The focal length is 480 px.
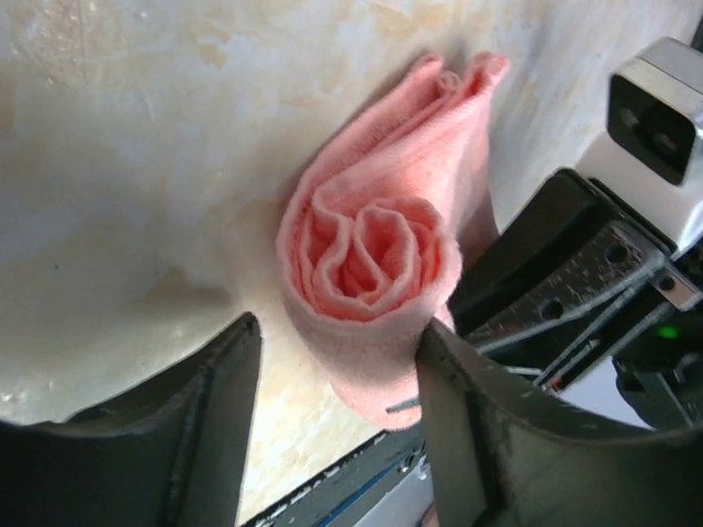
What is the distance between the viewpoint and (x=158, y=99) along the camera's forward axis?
0.317ft

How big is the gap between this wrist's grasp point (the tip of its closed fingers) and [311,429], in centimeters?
12.7

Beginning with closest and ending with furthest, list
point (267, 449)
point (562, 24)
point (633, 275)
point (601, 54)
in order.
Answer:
point (633, 275) → point (267, 449) → point (562, 24) → point (601, 54)

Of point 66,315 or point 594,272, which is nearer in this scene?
point 66,315

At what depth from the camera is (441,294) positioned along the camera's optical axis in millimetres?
134

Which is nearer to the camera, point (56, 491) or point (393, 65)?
point (56, 491)

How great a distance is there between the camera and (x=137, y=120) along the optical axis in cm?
9.5

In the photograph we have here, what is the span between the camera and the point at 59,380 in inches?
4.39

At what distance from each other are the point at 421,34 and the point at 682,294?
0.141m

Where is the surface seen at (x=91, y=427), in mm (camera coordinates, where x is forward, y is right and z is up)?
(62, -35, -22)

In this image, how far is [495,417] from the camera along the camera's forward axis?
0.076 m

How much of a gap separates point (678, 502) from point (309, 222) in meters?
0.115

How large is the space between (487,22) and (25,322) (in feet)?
0.606

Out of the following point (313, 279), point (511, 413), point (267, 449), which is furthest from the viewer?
point (267, 449)

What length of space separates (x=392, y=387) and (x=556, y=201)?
11.5cm

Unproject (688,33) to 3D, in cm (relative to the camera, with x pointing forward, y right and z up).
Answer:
(55.8, 39.0, 26.7)

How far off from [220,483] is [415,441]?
40.4 cm

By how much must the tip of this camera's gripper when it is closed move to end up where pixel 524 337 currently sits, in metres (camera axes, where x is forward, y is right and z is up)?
(0.053, 0.078, -0.012)

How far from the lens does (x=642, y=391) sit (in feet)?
0.926

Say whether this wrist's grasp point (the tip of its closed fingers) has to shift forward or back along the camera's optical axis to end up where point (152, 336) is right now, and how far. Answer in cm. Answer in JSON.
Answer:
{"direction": "back", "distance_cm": 2.1}

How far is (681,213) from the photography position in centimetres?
19.1

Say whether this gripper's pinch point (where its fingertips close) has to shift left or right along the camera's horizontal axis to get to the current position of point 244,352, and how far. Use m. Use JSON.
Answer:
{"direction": "left", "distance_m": 0.023}

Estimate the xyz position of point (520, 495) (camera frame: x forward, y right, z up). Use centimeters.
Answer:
(6.7, 2.3, -3.2)

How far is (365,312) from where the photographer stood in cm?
13.1

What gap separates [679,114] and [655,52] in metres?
0.029

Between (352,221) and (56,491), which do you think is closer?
(56,491)

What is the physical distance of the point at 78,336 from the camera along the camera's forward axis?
11.0 cm
